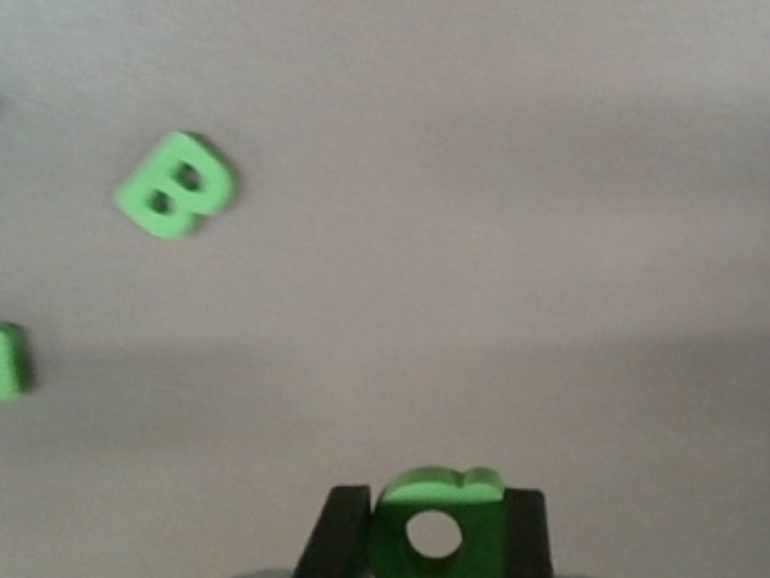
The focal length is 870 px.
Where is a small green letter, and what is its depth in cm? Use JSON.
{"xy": [181, 184], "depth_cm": 26.5}
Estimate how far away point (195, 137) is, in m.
0.266
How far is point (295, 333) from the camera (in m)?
0.282
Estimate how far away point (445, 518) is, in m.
0.155
